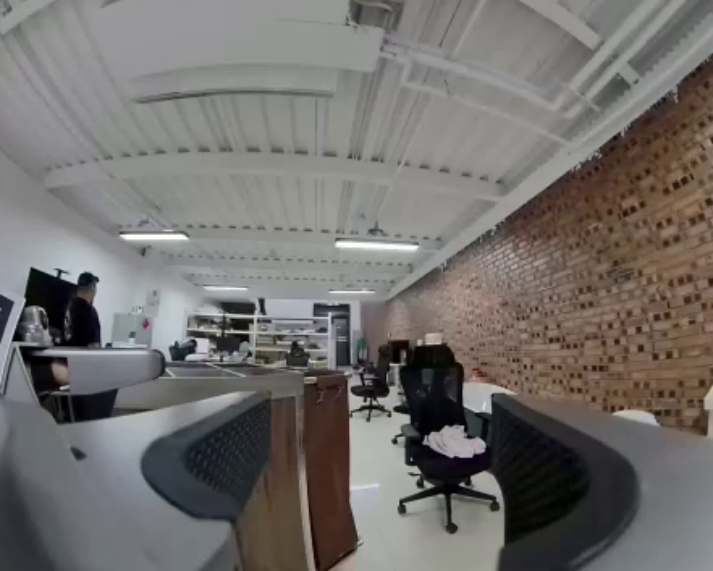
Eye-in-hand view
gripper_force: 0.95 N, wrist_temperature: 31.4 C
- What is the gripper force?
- 0.95 N
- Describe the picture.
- A wide, distorted view shows an office or workshop with a white beamed ceiling, a brick wall on the right, black office chairs, shelves at the back and a person in dark clothes on the left.
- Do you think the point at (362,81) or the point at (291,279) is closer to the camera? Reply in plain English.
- The point at (362,81) is closer to the camera.
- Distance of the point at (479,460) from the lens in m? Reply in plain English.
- Roughly 1.22 metres from the viewpoint.
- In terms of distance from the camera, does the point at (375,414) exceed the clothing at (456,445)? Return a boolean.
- true
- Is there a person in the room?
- Yes, a person is standing on the left side.
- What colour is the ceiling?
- The ceiling is white.
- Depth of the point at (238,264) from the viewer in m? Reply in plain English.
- The point at (238,264) sits about 5.13 metres away.
